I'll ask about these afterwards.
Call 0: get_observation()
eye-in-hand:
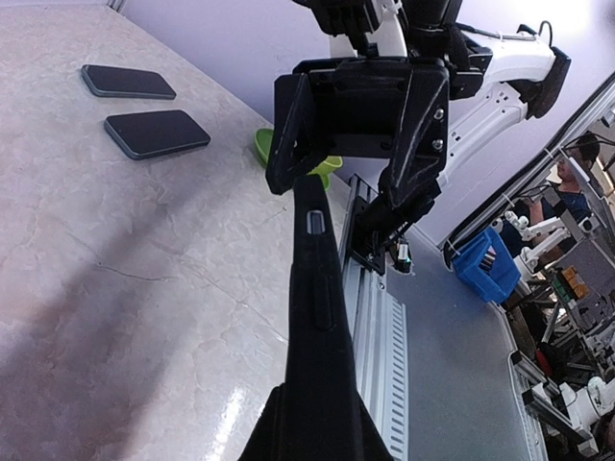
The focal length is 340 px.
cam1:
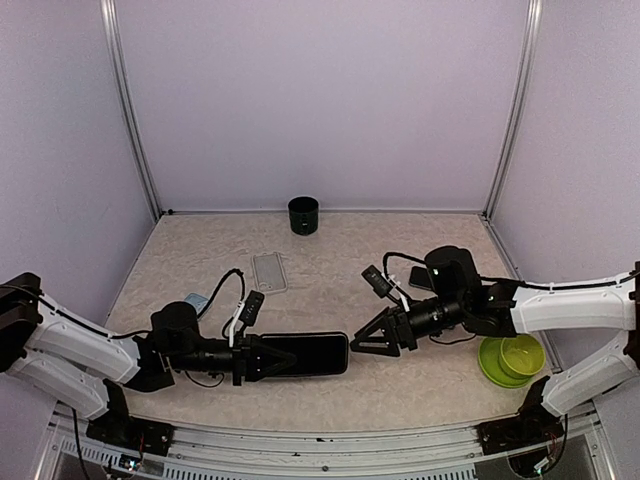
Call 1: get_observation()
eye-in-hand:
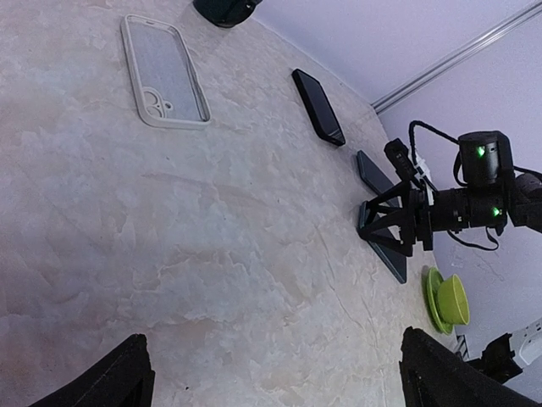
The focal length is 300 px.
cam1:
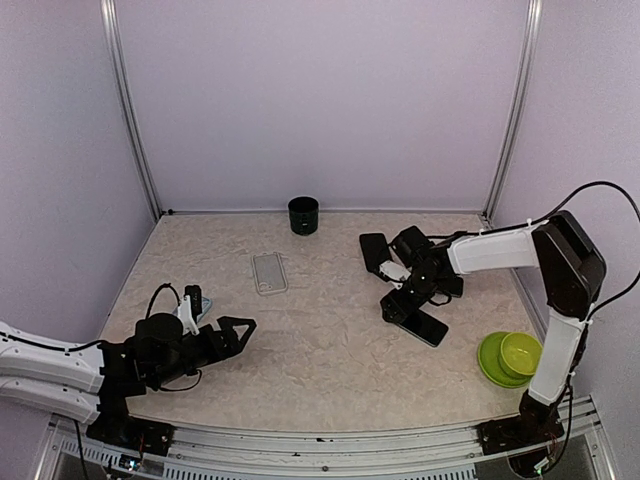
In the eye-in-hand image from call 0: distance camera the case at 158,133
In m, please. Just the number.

0.367

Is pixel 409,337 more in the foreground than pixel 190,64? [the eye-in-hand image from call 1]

yes

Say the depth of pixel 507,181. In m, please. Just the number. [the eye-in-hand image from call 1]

0.307

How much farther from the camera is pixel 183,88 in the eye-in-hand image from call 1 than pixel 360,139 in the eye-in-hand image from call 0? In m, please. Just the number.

0.069

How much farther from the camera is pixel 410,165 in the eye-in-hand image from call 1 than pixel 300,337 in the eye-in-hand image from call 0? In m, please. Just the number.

0.296

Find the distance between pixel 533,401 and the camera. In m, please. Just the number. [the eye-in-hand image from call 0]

0.523

